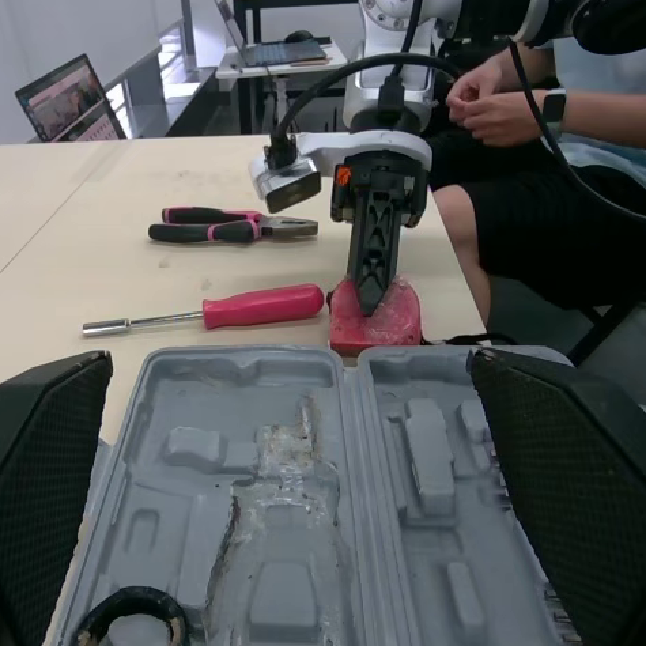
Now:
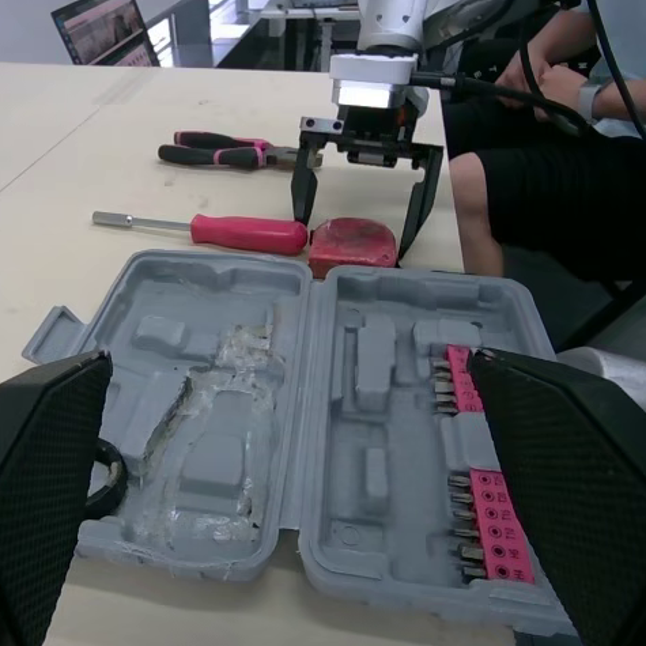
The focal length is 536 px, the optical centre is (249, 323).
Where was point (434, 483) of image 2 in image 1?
[528, 598]
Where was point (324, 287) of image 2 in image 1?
[358, 375]
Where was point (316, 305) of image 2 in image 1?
[355, 398]
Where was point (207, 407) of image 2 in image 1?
[259, 528]
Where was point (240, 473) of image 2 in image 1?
[313, 610]
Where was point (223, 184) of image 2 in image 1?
[221, 260]
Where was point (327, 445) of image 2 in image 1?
[404, 566]
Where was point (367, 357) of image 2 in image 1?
[423, 452]
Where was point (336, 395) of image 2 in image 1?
[401, 502]
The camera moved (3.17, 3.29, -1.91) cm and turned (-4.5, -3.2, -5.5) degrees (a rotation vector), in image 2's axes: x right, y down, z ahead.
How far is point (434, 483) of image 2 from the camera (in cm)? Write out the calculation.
Same point in image 1: (528, 598)
Lens distortion: small
With the camera's turn undone = (528, 598) rotated by (4.5, 3.2, 5.5) degrees = (530, 580)
Shift in y = 580 - 483 = 97 px
Pixels from centre = 580 - 323 = 257 px
Depth = (focal length · move down - pixels from centre · move ahead) / shift = (536 · 3.29 - 257 · (-1.91)) / 97 = (1763.44 - (-490.87)) / 97 = 2254.31 / 97 = 23.2 cm
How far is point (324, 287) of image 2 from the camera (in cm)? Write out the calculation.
Same point in image 1: (358, 375)
Lens distortion: small
With the camera's turn undone = (358, 375) rotated by (4.5, 3.2, 5.5) degrees = (385, 345)
Shift in x = 385 - 324 = 61 px
Pixels from centre = 385 - 249 = 136 px
Depth = (focal length · move right - pixels from centre · move ahead) / shift = (536 · 3.17 - 136 · (-1.91)) / 61 = (1699.12 - (-259.76)) / 61 = 1958.88 / 61 = 32.1 cm
